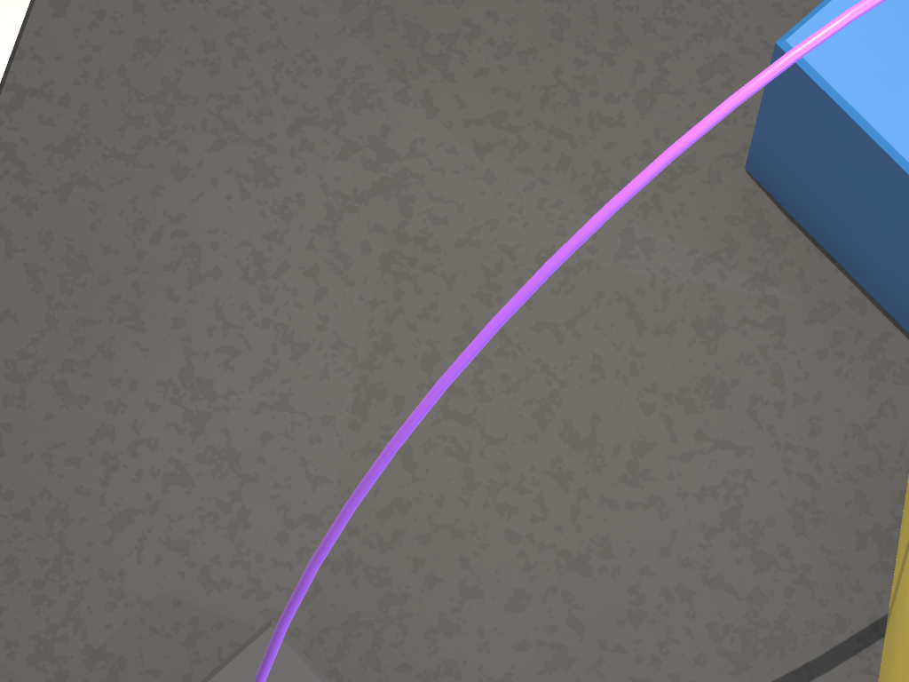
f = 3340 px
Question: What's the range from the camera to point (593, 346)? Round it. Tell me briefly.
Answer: Estimated at 108 cm.

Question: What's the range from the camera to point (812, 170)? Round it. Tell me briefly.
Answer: Estimated at 105 cm.

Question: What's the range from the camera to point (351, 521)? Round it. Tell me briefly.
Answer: Estimated at 107 cm.

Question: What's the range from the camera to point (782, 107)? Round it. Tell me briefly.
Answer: Estimated at 103 cm.

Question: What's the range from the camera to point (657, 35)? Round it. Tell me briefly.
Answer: Estimated at 112 cm.

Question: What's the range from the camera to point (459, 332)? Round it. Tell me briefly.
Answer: Estimated at 109 cm.

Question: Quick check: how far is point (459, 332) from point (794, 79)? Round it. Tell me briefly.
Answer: 15 cm

